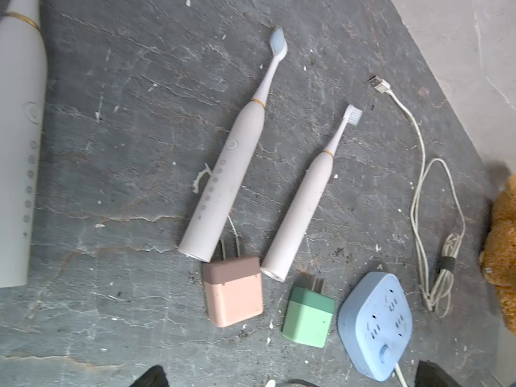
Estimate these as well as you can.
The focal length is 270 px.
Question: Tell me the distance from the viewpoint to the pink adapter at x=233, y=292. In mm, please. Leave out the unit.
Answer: 209

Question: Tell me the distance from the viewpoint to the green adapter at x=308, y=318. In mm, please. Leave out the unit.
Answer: 253

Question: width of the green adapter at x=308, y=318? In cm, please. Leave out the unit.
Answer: 4.5

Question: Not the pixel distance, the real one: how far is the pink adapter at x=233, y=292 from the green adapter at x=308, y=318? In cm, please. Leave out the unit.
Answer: 8.1

